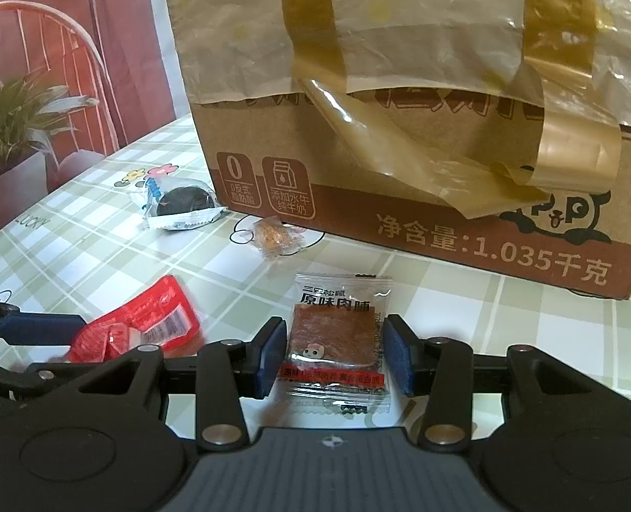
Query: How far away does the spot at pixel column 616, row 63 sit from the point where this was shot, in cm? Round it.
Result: Approx. 9 cm
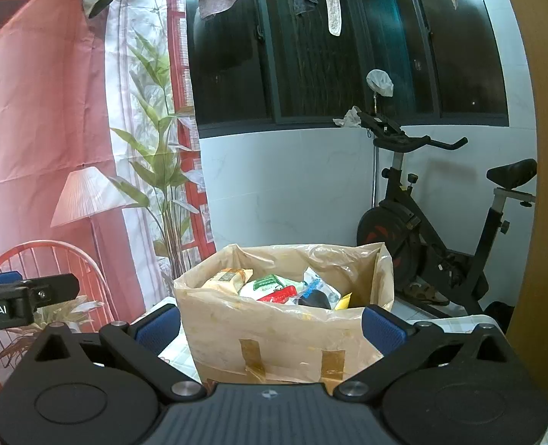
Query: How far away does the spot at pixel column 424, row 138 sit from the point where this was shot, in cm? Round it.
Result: Approx. 95 cm
